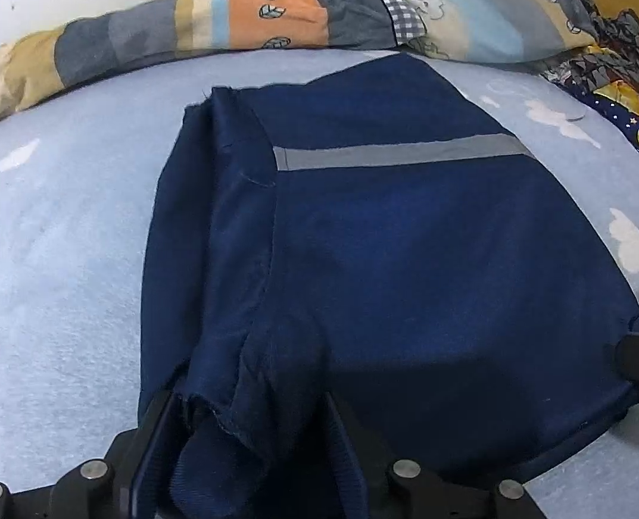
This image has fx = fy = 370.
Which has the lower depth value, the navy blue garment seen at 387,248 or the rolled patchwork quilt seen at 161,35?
The navy blue garment
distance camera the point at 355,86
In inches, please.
Approx. 10.6 inches
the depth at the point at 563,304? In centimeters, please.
Approx. 14.1 centimeters
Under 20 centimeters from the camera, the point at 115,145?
No
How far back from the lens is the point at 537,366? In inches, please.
Approx. 4.9 inches
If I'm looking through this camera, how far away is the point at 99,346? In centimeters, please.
Approx. 15.4 centimeters
